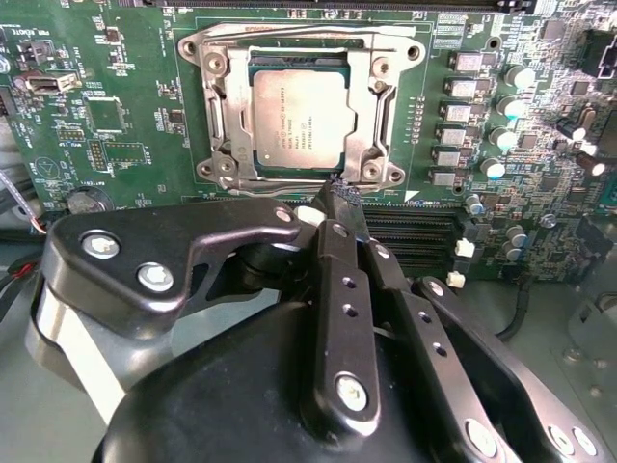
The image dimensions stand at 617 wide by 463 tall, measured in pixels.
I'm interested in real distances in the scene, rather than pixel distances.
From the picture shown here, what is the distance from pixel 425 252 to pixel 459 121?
75 millimetres

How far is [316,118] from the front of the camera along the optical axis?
16.6 centimetres

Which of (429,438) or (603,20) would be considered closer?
(429,438)

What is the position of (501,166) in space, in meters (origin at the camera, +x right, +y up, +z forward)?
(0.089, 0.029, 0.174)

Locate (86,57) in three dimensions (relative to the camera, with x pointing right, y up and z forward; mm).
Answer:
(-97, 76, 166)

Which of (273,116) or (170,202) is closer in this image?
(273,116)

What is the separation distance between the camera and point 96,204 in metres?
0.20

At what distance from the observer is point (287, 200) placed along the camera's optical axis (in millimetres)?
196

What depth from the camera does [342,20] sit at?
15.2 cm

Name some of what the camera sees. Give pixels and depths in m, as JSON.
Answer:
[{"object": "cpu cover", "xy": [225, 114], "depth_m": 0.169}]

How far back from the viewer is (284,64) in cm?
15.8

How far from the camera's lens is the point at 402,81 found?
0.16m

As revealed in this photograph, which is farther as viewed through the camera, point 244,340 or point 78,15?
point 78,15

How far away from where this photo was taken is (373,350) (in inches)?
2.95

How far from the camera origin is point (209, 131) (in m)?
0.17

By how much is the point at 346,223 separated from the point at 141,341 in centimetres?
8.3

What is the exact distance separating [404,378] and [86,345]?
0.06 m

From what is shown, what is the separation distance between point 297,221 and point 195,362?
5.9cm
